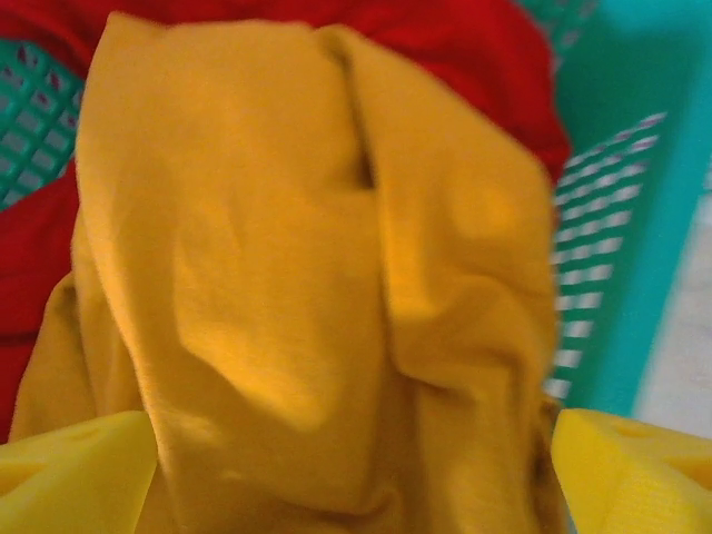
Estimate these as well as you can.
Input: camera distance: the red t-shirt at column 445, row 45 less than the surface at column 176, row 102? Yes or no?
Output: no
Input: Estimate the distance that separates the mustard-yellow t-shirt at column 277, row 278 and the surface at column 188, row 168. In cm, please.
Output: approximately 4.5 cm
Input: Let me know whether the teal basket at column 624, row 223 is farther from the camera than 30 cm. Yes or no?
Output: no
